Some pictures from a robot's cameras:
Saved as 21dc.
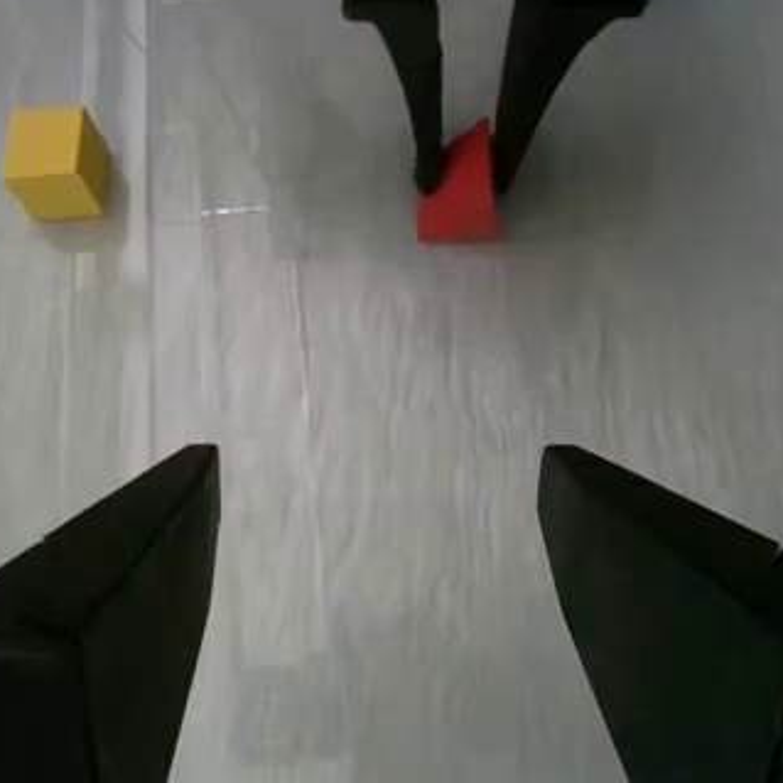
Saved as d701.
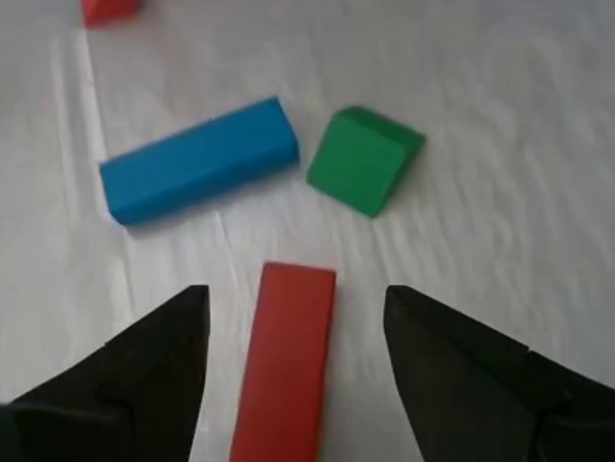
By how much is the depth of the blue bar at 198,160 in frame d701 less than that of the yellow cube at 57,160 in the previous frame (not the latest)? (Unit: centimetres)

10.3

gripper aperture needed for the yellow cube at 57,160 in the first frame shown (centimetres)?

4.0

